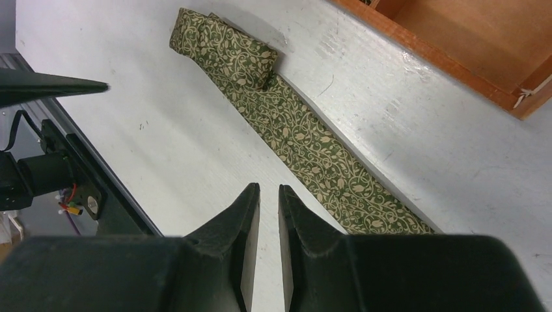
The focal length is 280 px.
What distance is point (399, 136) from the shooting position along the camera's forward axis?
0.20 metres

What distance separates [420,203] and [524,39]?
0.11m

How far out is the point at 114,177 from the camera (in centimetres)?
42.2

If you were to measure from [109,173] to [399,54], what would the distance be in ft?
1.38

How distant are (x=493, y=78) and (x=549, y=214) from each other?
8.5cm

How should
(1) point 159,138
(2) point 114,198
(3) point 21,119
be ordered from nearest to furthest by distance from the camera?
1. (1) point 159,138
2. (2) point 114,198
3. (3) point 21,119

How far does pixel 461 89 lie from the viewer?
17.0cm

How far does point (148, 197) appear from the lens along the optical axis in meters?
0.38

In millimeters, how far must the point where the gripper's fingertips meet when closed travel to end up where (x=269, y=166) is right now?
112

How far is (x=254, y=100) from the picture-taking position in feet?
0.80

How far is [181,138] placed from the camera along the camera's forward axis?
0.32m

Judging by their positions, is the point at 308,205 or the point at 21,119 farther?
the point at 21,119

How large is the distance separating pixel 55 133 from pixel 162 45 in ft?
1.05

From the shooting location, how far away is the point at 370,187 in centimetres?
20.7

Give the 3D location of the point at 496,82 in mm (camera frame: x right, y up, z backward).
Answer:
(125, 41, -157)

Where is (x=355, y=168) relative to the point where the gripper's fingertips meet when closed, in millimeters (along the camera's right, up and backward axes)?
(64, 9, -62)

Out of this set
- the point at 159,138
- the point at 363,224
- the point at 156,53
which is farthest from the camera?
the point at 159,138

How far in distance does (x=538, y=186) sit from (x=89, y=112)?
0.51 m

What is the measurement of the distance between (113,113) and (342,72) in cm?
32.2

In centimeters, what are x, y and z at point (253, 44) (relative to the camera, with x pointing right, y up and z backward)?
(-1.5, 8.3, -21.0)

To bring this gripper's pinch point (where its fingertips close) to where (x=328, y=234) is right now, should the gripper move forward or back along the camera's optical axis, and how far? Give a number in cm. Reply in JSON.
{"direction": "back", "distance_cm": 6.9}

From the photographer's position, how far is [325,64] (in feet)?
0.70

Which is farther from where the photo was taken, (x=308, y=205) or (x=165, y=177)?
(x=165, y=177)

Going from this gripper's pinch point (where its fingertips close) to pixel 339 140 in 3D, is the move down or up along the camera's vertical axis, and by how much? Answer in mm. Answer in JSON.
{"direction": "up", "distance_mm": 30}

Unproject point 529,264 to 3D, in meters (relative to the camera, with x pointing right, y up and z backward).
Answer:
(0.156, -0.067, -0.171)

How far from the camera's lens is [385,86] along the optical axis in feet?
0.63

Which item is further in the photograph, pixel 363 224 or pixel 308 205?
pixel 308 205
